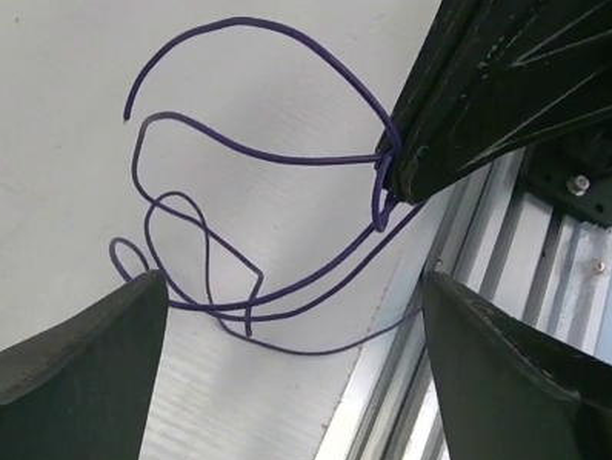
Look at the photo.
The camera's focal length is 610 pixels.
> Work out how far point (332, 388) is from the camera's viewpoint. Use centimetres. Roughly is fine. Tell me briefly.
Seen from the camera, point (332, 388) lies at a depth of 31 cm.
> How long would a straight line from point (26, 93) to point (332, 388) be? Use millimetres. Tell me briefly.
The Euclidean distance from point (26, 93) to point (332, 388) measures 225 mm.
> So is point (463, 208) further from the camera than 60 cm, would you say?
No.
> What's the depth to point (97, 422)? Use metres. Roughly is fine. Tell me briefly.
Seen from the camera, point (97, 422) lies at a depth of 0.10 m.
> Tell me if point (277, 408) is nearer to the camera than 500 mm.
Yes.
